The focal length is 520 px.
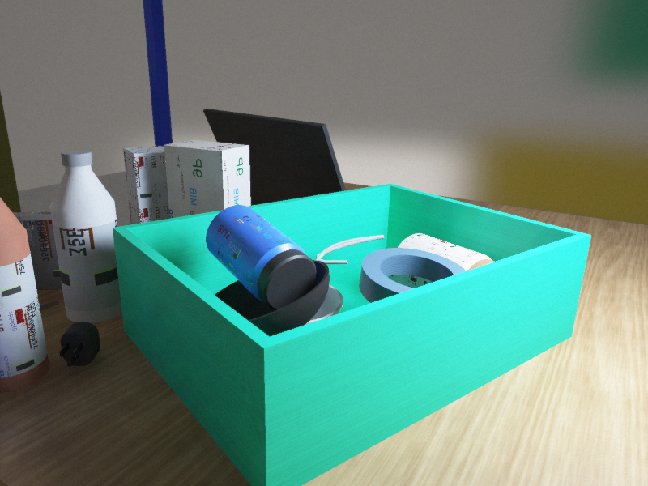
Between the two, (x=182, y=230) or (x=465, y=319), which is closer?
(x=465, y=319)

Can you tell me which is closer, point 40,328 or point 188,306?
point 188,306

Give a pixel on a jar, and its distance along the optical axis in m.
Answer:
[260, 256], 0.461 m

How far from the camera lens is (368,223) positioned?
75.2 cm

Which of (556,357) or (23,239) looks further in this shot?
(556,357)

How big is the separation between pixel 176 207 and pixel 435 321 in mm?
422

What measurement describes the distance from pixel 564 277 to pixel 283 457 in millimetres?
348

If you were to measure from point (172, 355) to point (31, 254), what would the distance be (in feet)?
1.063

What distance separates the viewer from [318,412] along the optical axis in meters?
0.361

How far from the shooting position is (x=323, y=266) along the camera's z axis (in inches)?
19.18

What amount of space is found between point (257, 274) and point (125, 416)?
0.162m

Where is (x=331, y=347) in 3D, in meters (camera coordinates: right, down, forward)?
(0.005, 0.071, 0.351)

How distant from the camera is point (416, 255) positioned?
56.2 cm

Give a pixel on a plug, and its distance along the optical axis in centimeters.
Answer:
[80,344], 49.5 centimeters

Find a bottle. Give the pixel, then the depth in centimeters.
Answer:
(85, 241), 56.5 centimeters

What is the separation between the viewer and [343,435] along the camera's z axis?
384mm

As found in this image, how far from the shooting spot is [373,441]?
1.342 ft

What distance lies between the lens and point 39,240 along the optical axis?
65.6 cm

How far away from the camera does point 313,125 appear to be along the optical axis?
0.796 meters

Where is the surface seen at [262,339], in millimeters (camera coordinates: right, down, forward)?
(-38, 60, 325)
